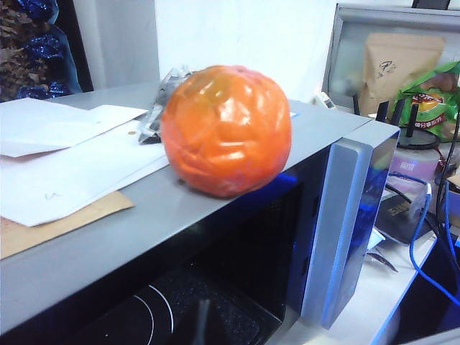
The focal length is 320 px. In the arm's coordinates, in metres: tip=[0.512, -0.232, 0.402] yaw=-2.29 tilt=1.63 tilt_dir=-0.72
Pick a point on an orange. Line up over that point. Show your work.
Orange: pixel (226, 129)
Spot straight below the gripper: below the picture
Gap right in the picture ≈ 0.004 m
Gap up in the picture ≈ 0.088 m
Picture right, in the arm's axes = (cos(yaw), sin(yaw)) = (cos(-2.29), sin(-2.29)) = (-0.659, -0.752)
Picture up, in the arm's axes = (-sin(yaw), cos(yaw)) = (0.752, -0.659)
Move = gap right × picture right + gap up × picture up = 0.004 × (-0.659, -0.752) + 0.088 × (0.752, -0.659) = (0.064, -0.061) m
New position = tip + move = (0.512, -0.232) + (0.064, -0.061) = (0.576, -0.293) m
Length of the move = √(0.064² + (-0.061)²) = 0.088 m
Lined up to begin with (within 0.02 m)? 0.088 ≥ 0.02, so no
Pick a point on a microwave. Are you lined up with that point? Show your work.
Microwave: pixel (180, 216)
Spot straight below the gripper: below the picture
Gap right in the picture ≈ -0.023 m
Gap up in the picture ≈ 0.087 m
Picture right, in the arm's axes = (cos(yaw), sin(yaw)) = (cos(-2.29), sin(-2.29)) = (-0.659, -0.752)
Picture up, in the arm's axes = (-sin(yaw), cos(yaw)) = (0.752, -0.659)
Move = gap right × picture right + gap up × picture up = -0.023 × (-0.659, -0.752) + 0.087 × (0.752, -0.659) = (0.081, -0.040) m
New position = tip + move = (0.512, -0.232) + (0.081, -0.040) = (0.593, -0.272) m
Length of the move = √(0.081² + (-0.040)²) = 0.090 m
Lined up (within 0.02 m)? 0.090 ≥ 0.02, so no
